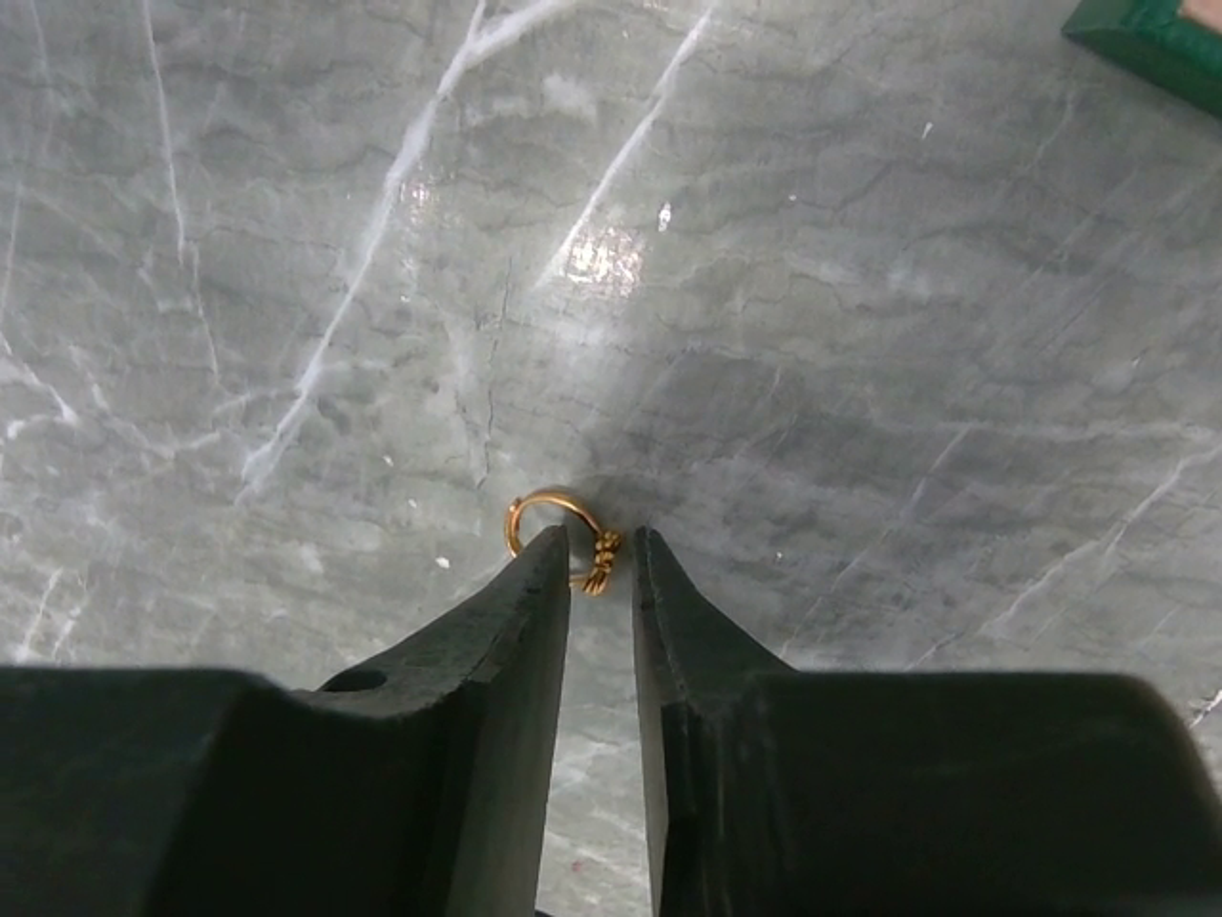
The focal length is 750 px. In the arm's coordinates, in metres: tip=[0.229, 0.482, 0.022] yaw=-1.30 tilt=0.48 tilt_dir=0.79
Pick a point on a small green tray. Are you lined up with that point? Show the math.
Small green tray: pixel (1142, 37)
Spot straight below the gripper: (600, 543)
Gap right in the image ≈ 0.068 m
Gap up in the image ≈ 0.087 m
Image right, in the arm's axes = (cos(yaw), sin(yaw)) = (cos(-1.30), sin(-1.30)) = (0.267, -0.964)
Image up, in the arm's axes = (-sin(yaw), cos(yaw)) = (0.964, 0.267)
Move = gap right × image right + gap up × image up = 0.068 × (0.267, -0.964) + 0.087 × (0.964, 0.267) = (0.102, -0.042) m
Target = tip + move = (0.229, 0.482) + (0.102, -0.042) = (0.331, 0.440) m
Length of the move = √(0.102² + (-0.042)²) = 0.110 m
Lined up (within 0.02 m)? 0.110 ≥ 0.02, so no
